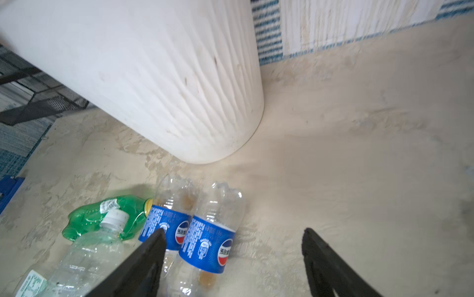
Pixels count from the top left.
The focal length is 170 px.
- Numbering the items starting from the image's right edge, which gets number 1, the crushed green bottle at 86,217 or the blue-labelled bottle at 200,262?
- The blue-labelled bottle.
- Imagine arms parked at each side of the frame. Which arm, right or left, would need to stretch less to reach the crushed green bottle at 86,217?
- Left.
- Under the rule 'ignore the crushed green bottle at 86,217 unless it is the nearer of it and the blue-labelled bottle at 200,262 to the lens', is the crushed green bottle at 86,217 ignored?
- Yes.
